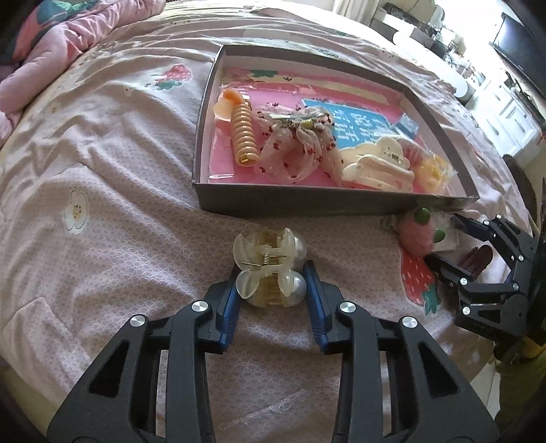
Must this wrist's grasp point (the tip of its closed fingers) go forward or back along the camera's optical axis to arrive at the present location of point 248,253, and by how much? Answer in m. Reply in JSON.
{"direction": "back", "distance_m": 0.025}

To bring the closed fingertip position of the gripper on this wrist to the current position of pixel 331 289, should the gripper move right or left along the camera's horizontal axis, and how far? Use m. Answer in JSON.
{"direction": "right", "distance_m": 0.028}

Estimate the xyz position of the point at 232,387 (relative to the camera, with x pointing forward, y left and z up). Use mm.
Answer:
(84, 21, -91)

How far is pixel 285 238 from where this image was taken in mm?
112

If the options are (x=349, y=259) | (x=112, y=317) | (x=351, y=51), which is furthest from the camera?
(x=351, y=51)

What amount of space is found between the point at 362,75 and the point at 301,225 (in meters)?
0.273

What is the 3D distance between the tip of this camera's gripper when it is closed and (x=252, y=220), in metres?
0.035

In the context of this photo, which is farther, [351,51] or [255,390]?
[351,51]

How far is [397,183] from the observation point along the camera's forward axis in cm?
14.3

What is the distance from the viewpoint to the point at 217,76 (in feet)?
0.595

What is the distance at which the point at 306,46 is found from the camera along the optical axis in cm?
31.6

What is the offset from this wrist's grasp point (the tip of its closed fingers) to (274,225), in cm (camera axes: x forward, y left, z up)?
(0.2, -0.2, 3.0)

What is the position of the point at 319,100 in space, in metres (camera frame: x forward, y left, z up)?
(0.220, -0.057, 0.141)

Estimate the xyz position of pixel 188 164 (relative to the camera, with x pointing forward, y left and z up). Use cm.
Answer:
(14.5, 6.3, 4.0)

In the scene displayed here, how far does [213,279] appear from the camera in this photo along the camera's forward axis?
0.107 meters

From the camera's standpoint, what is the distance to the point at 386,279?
131 millimetres

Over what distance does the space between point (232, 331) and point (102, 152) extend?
17.8cm

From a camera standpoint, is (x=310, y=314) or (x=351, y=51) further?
(x=351, y=51)

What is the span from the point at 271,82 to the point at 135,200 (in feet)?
0.678

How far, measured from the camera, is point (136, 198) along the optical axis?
0.118 meters

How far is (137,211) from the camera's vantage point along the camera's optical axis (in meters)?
0.114

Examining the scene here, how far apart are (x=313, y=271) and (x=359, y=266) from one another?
0.145 feet

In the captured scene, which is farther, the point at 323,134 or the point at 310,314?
the point at 323,134

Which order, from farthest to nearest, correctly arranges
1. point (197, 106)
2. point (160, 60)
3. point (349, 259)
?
point (160, 60)
point (197, 106)
point (349, 259)

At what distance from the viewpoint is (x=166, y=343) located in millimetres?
62

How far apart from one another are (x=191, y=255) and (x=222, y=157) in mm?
81

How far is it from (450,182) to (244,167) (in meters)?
0.262
